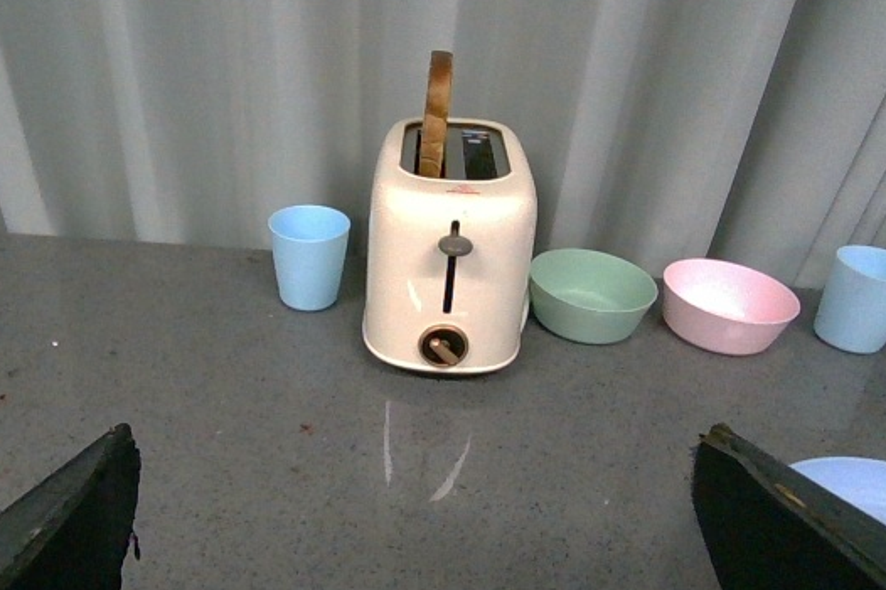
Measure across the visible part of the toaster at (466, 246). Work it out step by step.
True span: about 12.7 cm
Opposite edges: (367, 239), (530, 252)
Apparent span = sqrt((530 - 367)^2 + (252 - 239)^2) = 164 px
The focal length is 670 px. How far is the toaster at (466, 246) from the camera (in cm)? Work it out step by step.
Depth = focal length * true span / apparent span = 670 * 12.7 / 164 = 51.9 cm
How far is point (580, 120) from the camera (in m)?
0.647
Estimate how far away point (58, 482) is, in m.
0.083
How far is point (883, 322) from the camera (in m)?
0.611
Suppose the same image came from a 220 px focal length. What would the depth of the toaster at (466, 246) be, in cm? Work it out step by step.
Depth = focal length * true span / apparent span = 220 * 12.7 / 164 = 17.0 cm
